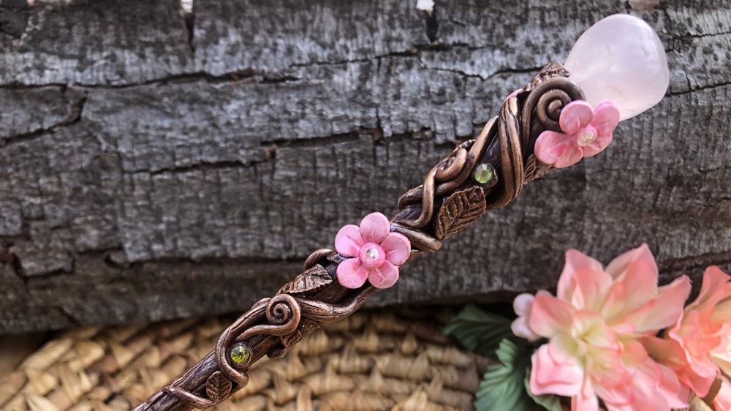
<question>Measure the flower petal located at (636, 287) to the pink quartz stone located at (620, 64), straight line.</question>
<answer>That's roughly 8.0 cm.</answer>
<question>Which sits closer to the camera, the pink quartz stone located at (620, 64) or the pink flower blossom located at (606, 334), in this frame?</question>
<answer>Going with the pink quartz stone.</answer>
<question>The pink flower blossom located at (606, 334) — how wide is it in reality?</question>
<answer>It's about 4.4 cm across.</answer>
<question>Looking at the pink quartz stone located at (620, 64), how wide is it?</question>
<answer>I'd say 2.2 cm.</answer>
